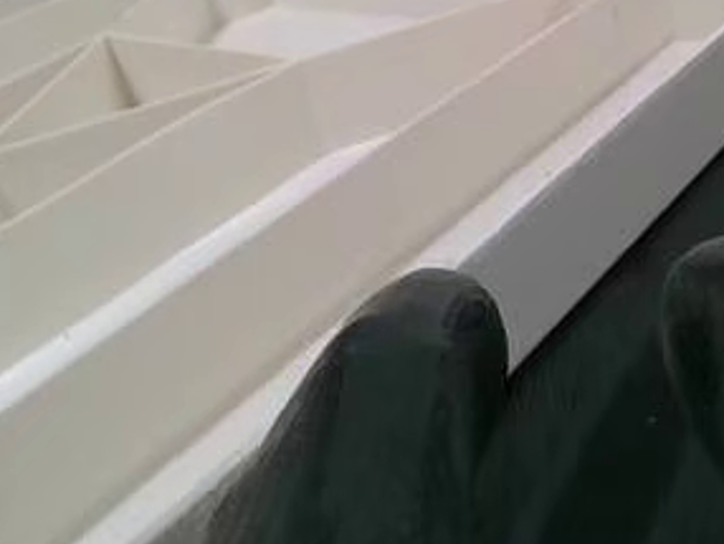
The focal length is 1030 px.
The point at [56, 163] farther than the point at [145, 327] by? Around 107 mm
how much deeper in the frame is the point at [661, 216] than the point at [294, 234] Around 39 mm
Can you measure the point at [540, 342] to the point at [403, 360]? Around 122 mm
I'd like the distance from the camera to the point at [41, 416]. Around 151 mm
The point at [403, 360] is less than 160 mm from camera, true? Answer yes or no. Yes
